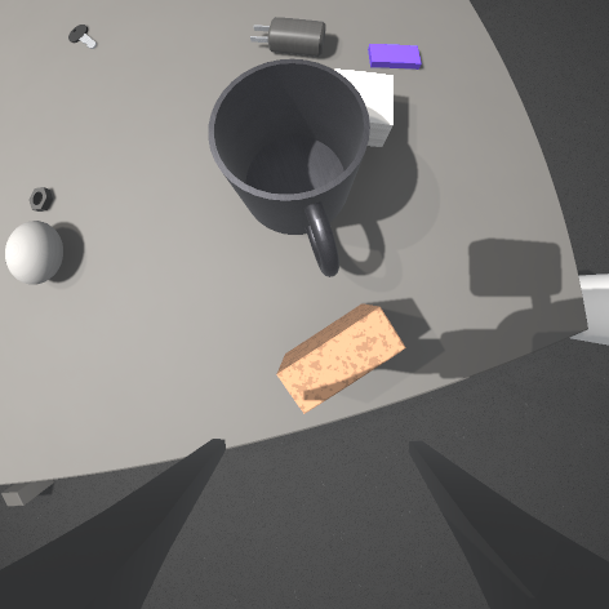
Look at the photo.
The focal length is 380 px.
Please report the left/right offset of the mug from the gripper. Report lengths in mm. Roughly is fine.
19 mm left

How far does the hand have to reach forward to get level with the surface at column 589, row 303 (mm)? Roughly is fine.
approx. 241 mm

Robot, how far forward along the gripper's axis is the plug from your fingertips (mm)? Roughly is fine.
approx. 109 mm

